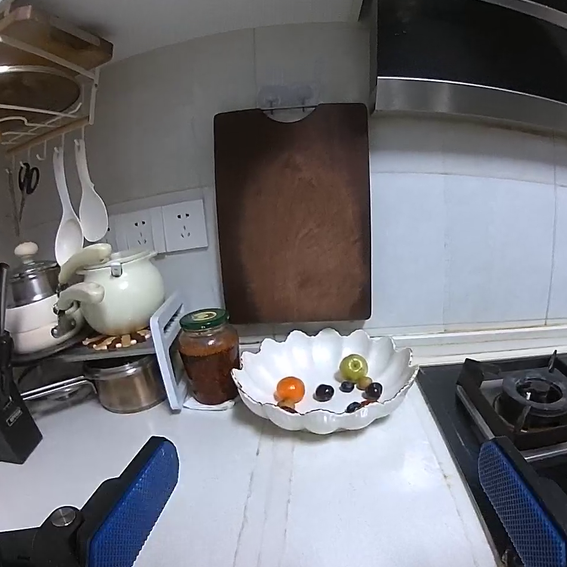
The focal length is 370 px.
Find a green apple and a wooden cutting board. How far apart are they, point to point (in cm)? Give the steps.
Green apple: at (353, 367), depth ~ 60.4 cm
Wooden cutting board: at (294, 210), depth ~ 59.8 cm
Difference in the image plane ~ 28.4 cm
Depth difference = 60.4 - 59.8 = 0.6 cm
Total distance = sqrt(difference in the image plane**2 + depth difference**2) = sqrt(28.4**2 + 0.6**2) = 28.4 cm
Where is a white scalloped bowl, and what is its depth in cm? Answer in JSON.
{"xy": [395, 355], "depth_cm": 61.6}
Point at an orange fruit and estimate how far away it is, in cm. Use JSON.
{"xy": [290, 388], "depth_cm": 56.0}
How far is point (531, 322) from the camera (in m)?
0.717
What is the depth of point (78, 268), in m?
0.488
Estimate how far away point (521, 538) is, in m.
0.076
